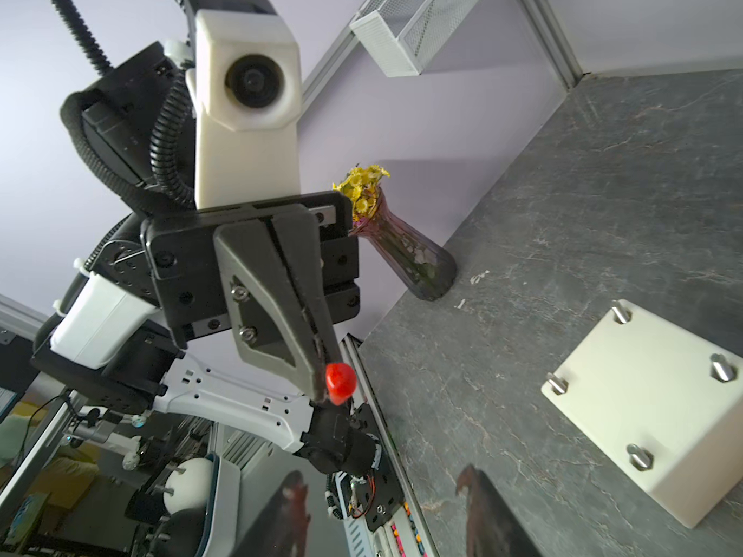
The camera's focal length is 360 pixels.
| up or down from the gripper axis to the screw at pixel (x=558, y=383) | down |
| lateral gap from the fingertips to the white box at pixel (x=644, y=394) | right 199 mm |
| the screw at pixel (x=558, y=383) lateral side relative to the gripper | right |
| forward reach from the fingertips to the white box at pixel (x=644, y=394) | 155 mm |
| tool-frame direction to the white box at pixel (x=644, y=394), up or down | down |
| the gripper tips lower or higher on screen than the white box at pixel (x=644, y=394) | lower |
